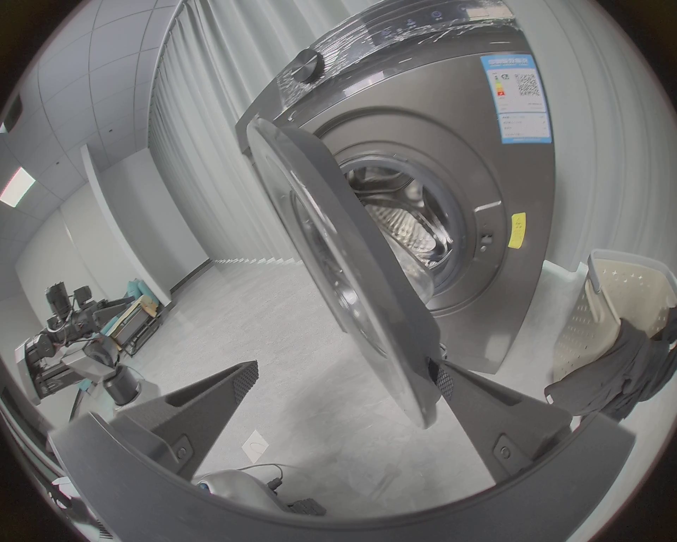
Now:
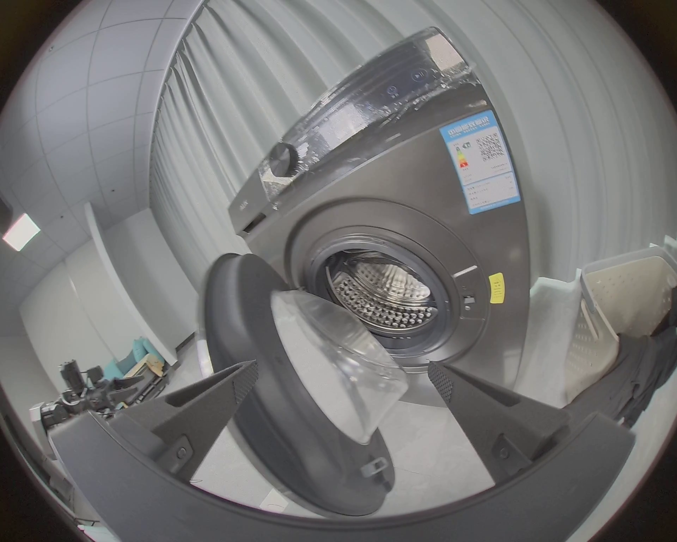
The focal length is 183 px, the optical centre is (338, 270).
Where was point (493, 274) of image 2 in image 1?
[516, 213]
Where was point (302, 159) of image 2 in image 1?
[329, 66]
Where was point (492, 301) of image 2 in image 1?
[510, 244]
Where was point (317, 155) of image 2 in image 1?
[347, 62]
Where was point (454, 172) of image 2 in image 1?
[490, 97]
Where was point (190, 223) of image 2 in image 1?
[190, 161]
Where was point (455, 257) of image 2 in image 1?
[479, 188]
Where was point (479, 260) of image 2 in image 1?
[504, 195]
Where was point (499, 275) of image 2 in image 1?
[522, 216]
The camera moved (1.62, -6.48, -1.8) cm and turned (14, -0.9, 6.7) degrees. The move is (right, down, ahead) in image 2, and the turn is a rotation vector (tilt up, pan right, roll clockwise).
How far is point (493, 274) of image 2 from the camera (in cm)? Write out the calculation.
Same point in image 1: (516, 213)
Lens distortion: too large to triangulate
Depth ≈ 21.4 cm
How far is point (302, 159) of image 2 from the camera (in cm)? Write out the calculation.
Same point in image 1: (329, 66)
Lens distortion: too large to triangulate
Depth ≈ 26.3 cm
